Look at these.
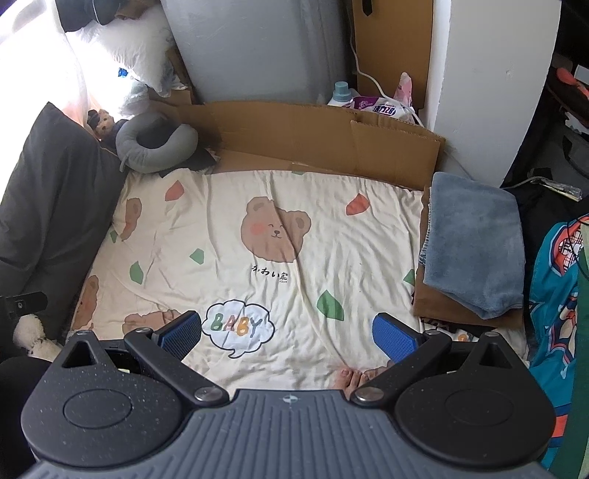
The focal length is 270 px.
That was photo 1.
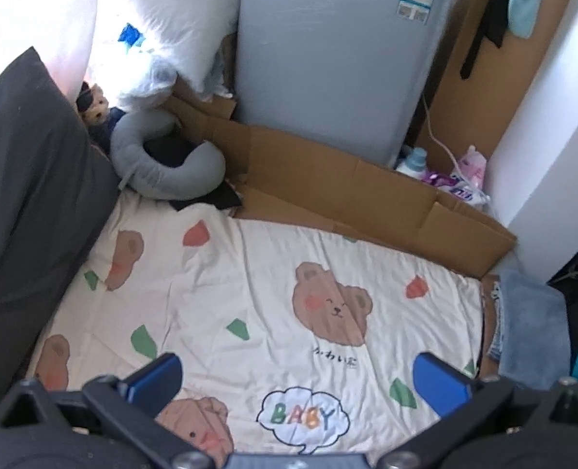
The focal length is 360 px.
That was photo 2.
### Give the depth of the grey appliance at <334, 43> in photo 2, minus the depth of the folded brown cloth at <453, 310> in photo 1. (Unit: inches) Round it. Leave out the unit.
8

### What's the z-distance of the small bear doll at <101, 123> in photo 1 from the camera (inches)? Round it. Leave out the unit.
30

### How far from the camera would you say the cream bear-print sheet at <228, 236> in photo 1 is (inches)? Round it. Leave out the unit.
30

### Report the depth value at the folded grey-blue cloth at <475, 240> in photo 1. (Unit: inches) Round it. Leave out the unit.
19

